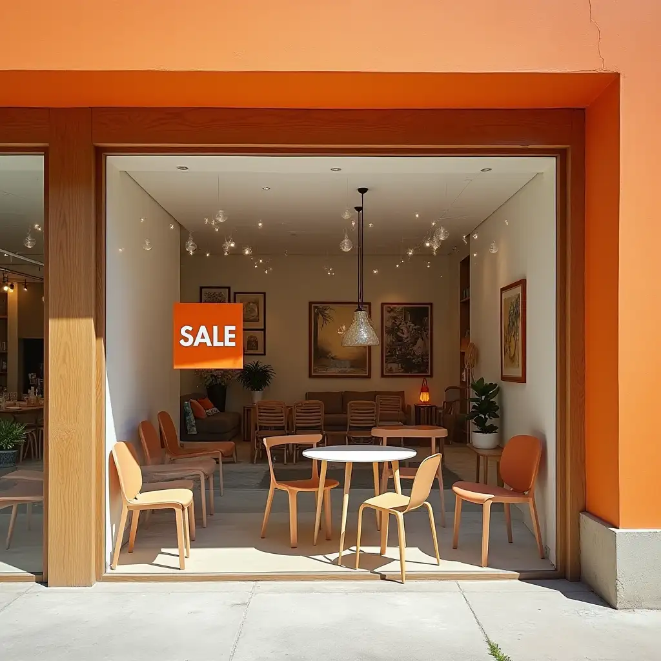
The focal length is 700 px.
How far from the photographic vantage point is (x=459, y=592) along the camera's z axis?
445 centimetres

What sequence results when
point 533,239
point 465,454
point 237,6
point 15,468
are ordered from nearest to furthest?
point 237,6 < point 533,239 < point 15,468 < point 465,454

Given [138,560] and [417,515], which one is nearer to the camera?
[138,560]

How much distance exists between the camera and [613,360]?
428 cm

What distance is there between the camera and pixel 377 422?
11.3 meters

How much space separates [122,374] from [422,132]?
306cm

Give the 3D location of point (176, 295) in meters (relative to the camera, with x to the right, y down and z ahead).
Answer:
(-1.84, -0.41, 8.41)

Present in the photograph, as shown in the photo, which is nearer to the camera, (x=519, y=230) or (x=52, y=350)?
(x=52, y=350)

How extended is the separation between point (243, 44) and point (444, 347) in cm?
927

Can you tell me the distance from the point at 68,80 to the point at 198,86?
754 mm

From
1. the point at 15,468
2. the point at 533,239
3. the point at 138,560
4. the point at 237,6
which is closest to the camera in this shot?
the point at 237,6

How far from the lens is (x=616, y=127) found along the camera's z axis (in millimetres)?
4246

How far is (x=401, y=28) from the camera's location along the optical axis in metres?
4.10

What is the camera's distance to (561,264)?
15.8 feet

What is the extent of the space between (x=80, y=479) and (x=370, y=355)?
8.53 meters

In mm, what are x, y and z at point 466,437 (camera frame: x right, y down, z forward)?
(2199, 1740, 11391)

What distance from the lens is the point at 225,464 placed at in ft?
32.2

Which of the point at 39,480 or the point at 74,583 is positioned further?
the point at 39,480

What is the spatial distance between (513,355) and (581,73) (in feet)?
10.4

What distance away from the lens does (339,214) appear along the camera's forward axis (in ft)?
28.6

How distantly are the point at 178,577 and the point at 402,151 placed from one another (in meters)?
3.26

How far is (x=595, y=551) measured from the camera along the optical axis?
4426 millimetres

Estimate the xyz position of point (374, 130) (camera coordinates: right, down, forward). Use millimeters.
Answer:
(296, -1337, 4711)
